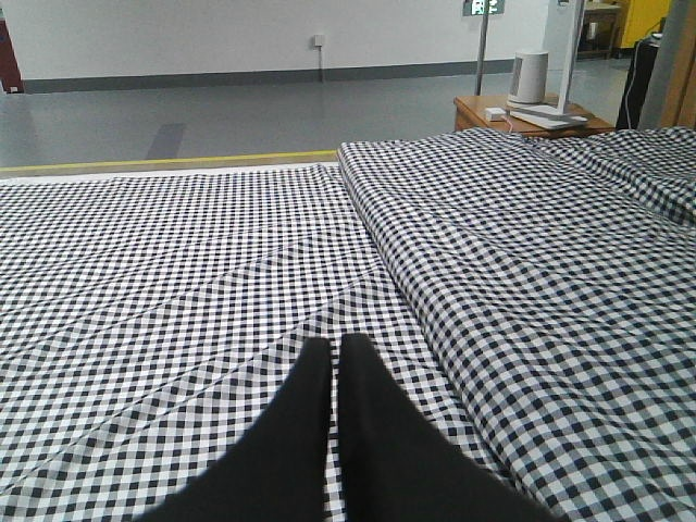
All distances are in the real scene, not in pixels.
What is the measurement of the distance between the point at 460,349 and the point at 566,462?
0.659 feet

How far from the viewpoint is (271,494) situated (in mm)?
63

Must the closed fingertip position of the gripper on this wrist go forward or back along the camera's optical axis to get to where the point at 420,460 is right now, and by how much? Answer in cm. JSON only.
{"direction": "back", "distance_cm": 4.9}

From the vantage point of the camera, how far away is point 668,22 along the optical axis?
63.52 inches

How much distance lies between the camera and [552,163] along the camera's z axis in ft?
3.94

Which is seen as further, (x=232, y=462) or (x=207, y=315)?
(x=207, y=315)

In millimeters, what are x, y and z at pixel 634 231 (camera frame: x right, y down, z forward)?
(497, -13, 911)

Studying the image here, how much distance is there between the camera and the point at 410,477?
6.6cm

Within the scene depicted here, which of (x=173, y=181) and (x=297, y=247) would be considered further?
(x=173, y=181)

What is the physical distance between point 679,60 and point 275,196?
122.0cm

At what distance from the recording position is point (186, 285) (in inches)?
38.04

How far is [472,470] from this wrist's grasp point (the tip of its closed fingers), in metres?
0.05

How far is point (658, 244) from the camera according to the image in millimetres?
864

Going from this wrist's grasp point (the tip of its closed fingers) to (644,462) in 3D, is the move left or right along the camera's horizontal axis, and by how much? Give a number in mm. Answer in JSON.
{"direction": "right", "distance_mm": 291}

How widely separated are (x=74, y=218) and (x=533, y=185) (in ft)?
3.31

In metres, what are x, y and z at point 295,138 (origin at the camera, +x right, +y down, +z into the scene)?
(-0.271, -0.636, 3.411)

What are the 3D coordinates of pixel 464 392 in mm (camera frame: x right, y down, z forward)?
(158, 191, 673)

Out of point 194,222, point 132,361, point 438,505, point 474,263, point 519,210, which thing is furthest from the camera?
point 194,222

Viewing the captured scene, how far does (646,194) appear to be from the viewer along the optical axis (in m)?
1.13

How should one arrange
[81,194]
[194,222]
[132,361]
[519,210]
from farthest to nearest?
[81,194], [194,222], [519,210], [132,361]

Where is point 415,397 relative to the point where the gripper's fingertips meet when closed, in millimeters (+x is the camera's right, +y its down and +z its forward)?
(103, 180, 591)

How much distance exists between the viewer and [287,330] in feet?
2.78

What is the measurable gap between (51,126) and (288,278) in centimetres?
347.9

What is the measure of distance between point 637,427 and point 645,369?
0.268 ft

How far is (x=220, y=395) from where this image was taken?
0.72 metres

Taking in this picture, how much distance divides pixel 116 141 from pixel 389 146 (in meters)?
2.57

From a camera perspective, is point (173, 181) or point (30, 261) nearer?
point (30, 261)
